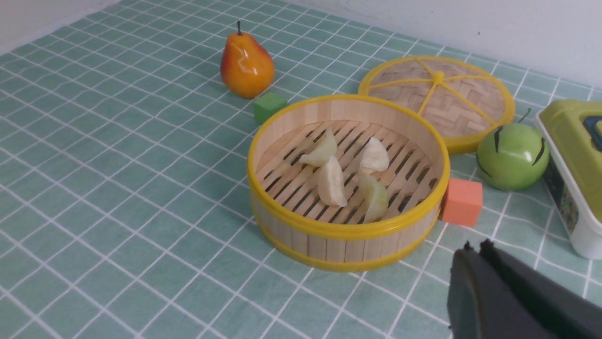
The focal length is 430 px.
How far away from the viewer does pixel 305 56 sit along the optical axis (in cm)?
74.9

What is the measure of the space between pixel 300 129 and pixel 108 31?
19.61 inches

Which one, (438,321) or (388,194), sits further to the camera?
(388,194)

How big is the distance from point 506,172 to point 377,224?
18.8cm

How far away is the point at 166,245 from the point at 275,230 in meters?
0.123

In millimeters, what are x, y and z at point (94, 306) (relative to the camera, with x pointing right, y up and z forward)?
(-208, -125, 413)

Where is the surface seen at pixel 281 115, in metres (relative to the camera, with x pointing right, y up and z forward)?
(-0.034, 0.075, 0.515)

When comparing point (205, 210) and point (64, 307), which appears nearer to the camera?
point (64, 307)

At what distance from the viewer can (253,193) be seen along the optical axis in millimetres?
437

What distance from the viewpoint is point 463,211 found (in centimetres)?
46.7

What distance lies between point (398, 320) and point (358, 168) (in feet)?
0.594

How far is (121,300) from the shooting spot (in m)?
0.418

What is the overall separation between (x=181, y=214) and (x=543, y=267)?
0.395 metres

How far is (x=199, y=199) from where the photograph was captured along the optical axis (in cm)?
50.6

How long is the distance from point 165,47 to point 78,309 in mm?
499

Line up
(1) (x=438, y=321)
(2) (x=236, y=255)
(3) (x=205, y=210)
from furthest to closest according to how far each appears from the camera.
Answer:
(3) (x=205, y=210)
(2) (x=236, y=255)
(1) (x=438, y=321)

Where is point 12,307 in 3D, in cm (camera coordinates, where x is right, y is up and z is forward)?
(-28.8, -12.6, 41.4)

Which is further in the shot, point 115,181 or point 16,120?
point 16,120

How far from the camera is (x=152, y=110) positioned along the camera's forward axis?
628mm

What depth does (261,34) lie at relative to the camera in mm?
809

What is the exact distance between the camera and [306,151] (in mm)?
525

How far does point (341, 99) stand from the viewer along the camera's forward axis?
542 millimetres

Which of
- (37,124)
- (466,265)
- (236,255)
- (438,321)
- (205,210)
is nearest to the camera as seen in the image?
(466,265)
